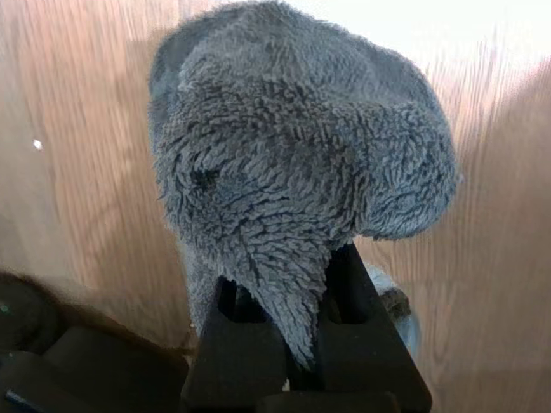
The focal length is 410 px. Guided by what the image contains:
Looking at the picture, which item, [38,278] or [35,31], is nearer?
[35,31]

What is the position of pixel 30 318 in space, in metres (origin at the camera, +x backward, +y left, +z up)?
(-0.467, 0.293, -0.134)

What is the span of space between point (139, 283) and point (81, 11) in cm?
31.9

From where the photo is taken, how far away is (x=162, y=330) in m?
0.550

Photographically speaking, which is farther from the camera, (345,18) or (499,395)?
(499,395)

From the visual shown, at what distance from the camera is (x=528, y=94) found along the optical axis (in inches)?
17.93

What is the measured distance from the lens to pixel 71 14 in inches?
15.46

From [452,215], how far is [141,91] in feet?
1.277

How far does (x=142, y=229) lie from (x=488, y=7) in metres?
0.442

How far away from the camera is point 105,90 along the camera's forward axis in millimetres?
424

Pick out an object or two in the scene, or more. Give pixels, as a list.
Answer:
- cloth (299, 164)

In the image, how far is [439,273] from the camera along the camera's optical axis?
541mm

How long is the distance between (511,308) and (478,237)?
12.7 centimetres

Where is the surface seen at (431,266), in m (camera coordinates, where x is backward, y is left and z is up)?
(-0.537, -0.199, -0.077)

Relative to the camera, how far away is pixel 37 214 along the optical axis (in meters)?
0.476

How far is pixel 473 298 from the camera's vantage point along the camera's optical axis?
21.98 inches

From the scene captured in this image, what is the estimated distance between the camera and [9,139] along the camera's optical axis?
43.8cm

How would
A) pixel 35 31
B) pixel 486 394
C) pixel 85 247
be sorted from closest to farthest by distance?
pixel 35 31
pixel 85 247
pixel 486 394
